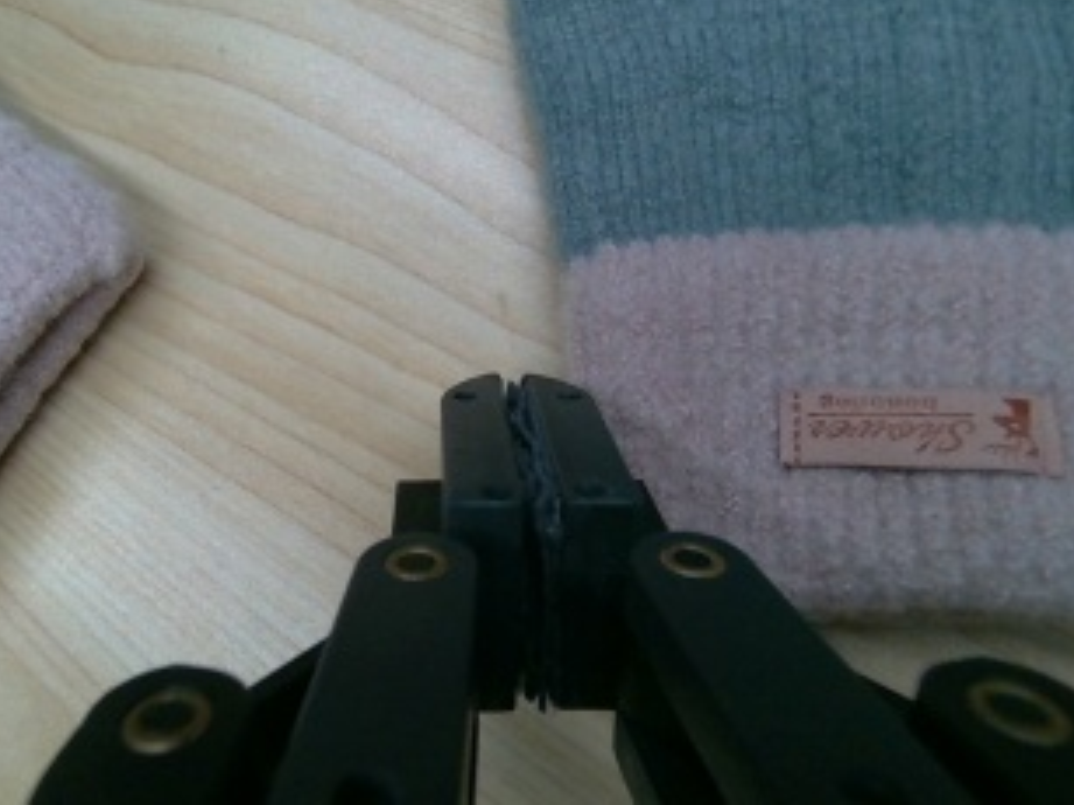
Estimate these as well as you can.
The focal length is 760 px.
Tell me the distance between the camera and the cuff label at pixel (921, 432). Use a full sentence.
The scene depth at the cuff label at pixel (921, 432) is 105 millimeters.
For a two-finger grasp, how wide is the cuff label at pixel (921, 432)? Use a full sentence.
The real-world width of the cuff label at pixel (921, 432) is close to 10 millimeters.
